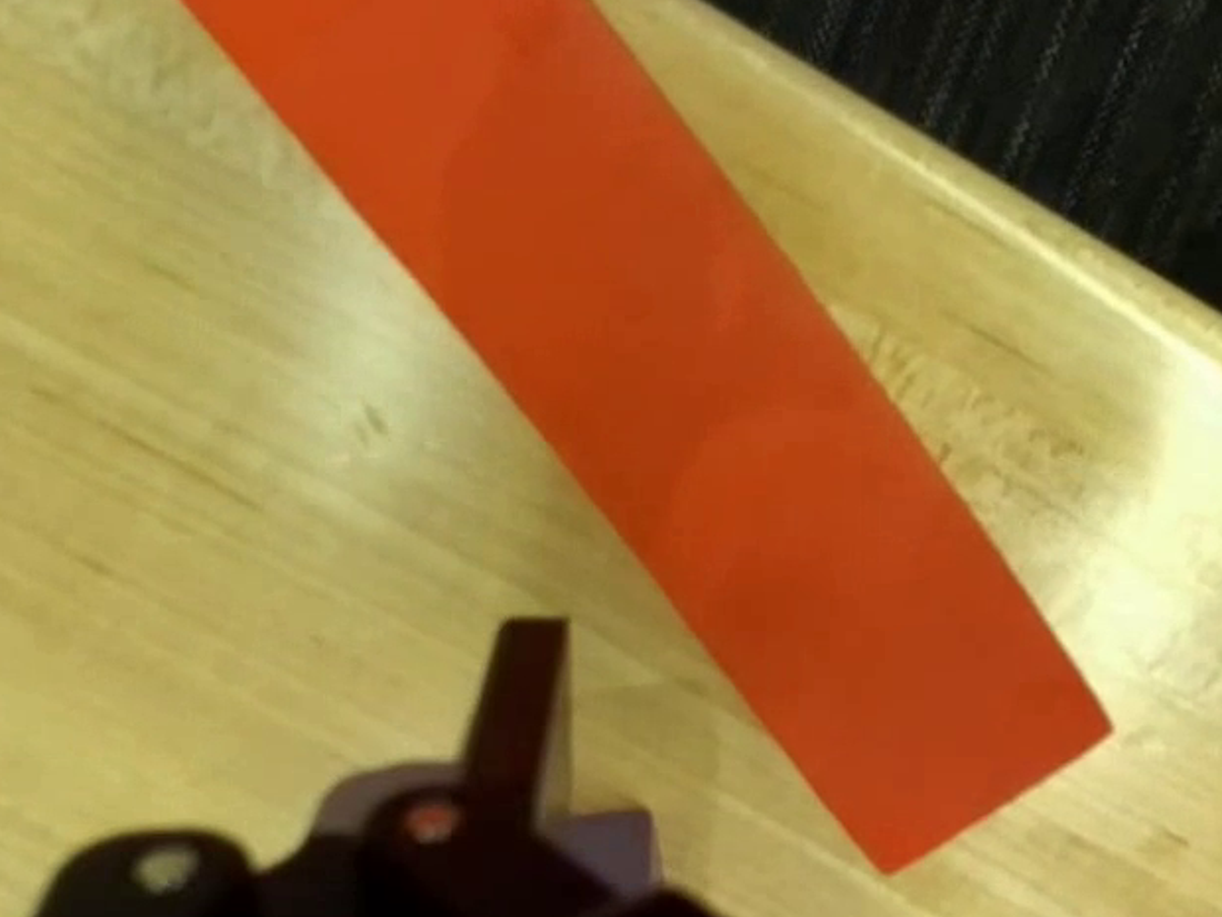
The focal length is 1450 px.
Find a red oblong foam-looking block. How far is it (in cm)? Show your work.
Pixel: (625, 326)
Opposite edges: (515, 401), (752, 211)
Apparent span = √((752 − 515)² + (401 − 211)²) = 304 px
True span ≈ 3.6 cm
Distance = focal length × true span ÷ apparent span = 1450 × 3.6 ÷ 304 = 17.2 cm
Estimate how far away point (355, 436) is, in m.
0.213
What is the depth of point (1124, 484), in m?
0.216
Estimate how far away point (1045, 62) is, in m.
1.148
